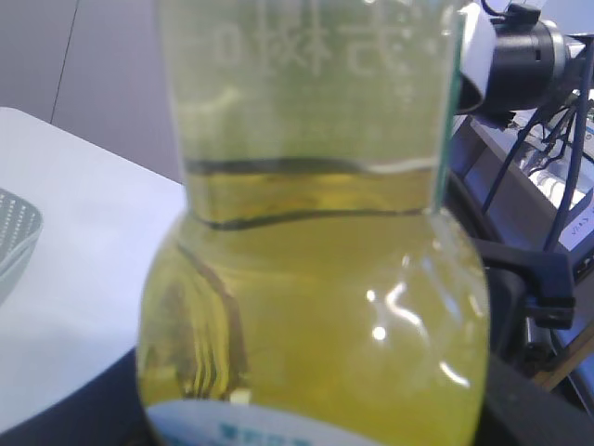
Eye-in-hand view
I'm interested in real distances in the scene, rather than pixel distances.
distance from the point at [111, 67] to the point at [145, 65] is roughly 7.7 cm
The picture puts the point at [110, 103] at a depth of 111.5 cm.
The picture puts the point at [75, 147] at a depth of 71.8 cm.
Judging by eye, the point at [145, 65] is 107.1 cm from the camera.
Measured point to point, the point at [107, 247] and the point at [22, 330] are 15.3 cm apart.
From the viewpoint of this photo, the point at [107, 247] is 56.5 cm away.
From where the picture was taken, the point at [111, 67] is about 107.1 cm away.
